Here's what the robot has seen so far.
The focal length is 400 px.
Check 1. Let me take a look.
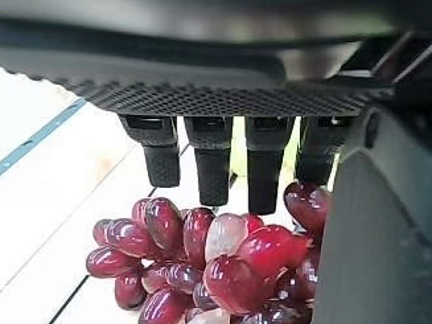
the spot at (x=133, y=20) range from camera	2.2 inches
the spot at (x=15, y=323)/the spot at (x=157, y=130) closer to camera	The spot at (x=157, y=130)
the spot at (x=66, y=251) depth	11.0 inches
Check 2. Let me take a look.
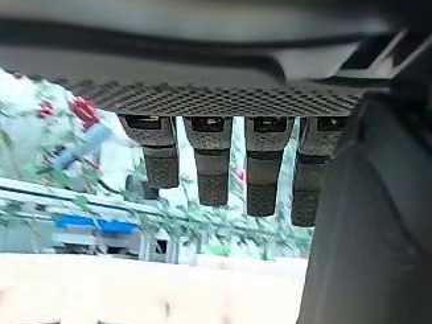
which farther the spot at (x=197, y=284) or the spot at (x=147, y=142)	The spot at (x=197, y=284)
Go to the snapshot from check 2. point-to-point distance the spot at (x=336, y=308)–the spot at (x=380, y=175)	0.9 inches
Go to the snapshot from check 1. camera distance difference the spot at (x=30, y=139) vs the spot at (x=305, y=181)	6.4 inches
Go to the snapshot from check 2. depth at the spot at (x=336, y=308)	2.4 inches
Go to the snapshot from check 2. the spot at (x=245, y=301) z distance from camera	12.7 inches
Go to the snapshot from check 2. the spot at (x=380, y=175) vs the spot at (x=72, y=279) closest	The spot at (x=380, y=175)
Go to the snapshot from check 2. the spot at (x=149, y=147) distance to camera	5.4 inches
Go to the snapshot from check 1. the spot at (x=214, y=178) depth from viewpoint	6.1 inches
